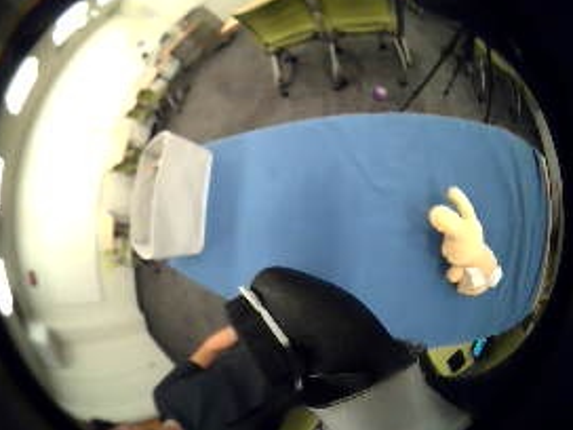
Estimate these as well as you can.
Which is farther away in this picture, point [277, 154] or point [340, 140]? Point [277, 154]
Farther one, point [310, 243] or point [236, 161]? Point [236, 161]
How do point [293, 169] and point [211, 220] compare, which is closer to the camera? Point [293, 169]
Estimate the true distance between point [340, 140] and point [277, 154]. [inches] About 6 inches
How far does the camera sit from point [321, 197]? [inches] About 13 inches
